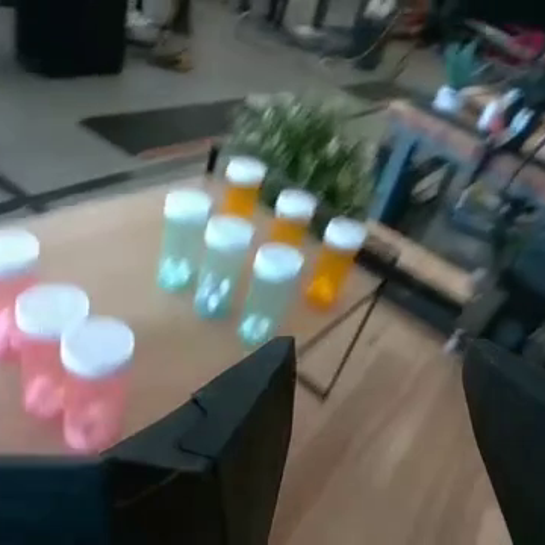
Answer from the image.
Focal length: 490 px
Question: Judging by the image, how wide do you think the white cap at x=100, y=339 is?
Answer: The physical width of the white cap at x=100, y=339 comes out to 26 mm.

